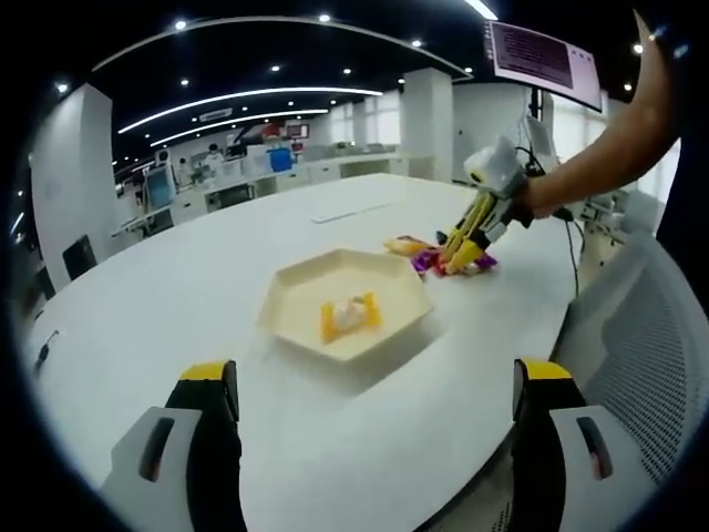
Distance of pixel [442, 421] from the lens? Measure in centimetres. 16.1 centimetres.
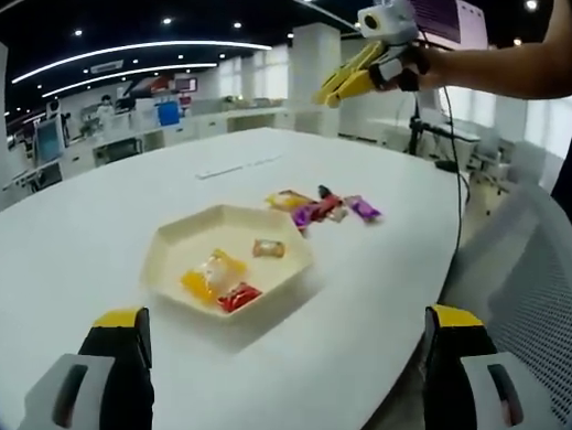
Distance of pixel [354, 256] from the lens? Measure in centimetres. 31.6 centimetres.
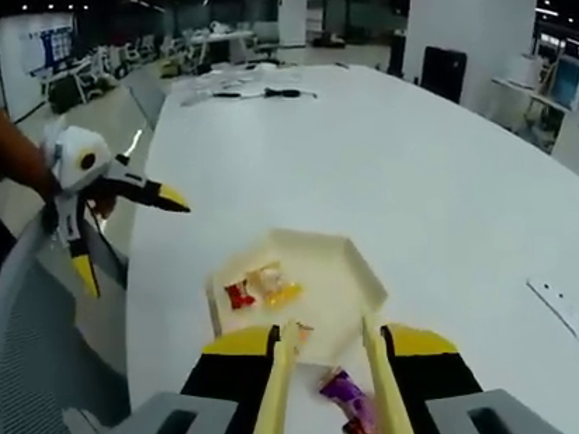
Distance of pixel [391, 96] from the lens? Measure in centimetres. 111.5 centimetres.
